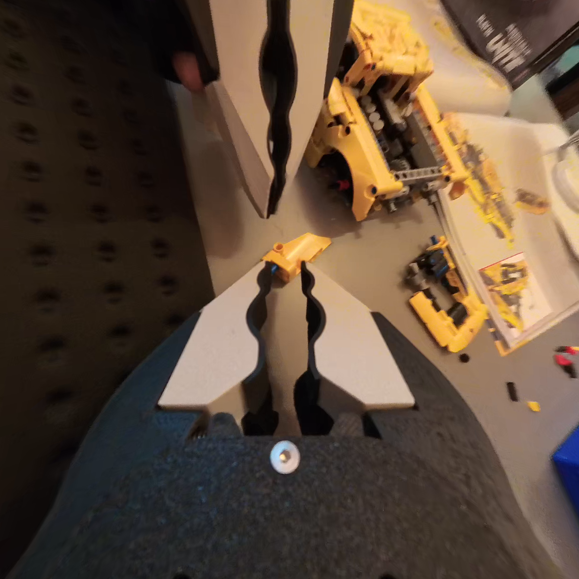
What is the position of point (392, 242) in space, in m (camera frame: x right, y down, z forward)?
(0.094, -0.043, 0.221)

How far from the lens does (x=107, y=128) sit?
13.8cm

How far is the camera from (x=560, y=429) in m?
0.230

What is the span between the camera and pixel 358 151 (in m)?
0.169

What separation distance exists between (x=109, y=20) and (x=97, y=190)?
0.124m

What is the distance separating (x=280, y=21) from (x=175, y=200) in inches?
3.91

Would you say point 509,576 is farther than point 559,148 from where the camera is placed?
No

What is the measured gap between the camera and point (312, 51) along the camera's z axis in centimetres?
11.6

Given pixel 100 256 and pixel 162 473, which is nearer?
pixel 162 473

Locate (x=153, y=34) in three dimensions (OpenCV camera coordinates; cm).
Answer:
(-6.5, -12.3, 11.7)

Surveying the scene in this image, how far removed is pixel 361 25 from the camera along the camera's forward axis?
16.8 cm

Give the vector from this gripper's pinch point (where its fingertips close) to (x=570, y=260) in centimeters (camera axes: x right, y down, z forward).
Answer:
(36.7, -2.3, 16.4)

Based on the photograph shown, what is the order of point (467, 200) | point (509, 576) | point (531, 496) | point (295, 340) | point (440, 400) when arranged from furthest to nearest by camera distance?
point (467, 200) > point (531, 496) > point (295, 340) > point (440, 400) > point (509, 576)

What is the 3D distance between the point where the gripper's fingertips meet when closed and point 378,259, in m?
0.098

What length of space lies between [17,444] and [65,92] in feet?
0.565

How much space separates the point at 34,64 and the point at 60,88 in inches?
0.63

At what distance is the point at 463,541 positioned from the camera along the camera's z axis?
0.039m

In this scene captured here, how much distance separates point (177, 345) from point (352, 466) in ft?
0.202

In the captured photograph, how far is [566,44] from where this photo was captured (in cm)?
32.6

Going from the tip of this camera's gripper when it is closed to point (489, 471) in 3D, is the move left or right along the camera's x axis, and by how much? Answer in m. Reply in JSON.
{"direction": "right", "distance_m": 0.043}

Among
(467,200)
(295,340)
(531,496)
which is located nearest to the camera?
(295,340)

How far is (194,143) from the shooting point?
0.178 meters

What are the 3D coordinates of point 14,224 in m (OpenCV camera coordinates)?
(-0.123, -0.029, 0.109)

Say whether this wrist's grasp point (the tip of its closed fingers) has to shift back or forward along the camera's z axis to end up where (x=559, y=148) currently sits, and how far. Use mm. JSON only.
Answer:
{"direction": "forward", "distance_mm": 224}

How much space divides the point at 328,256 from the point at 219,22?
0.139m

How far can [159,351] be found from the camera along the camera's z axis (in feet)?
0.257

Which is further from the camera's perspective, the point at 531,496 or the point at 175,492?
the point at 531,496
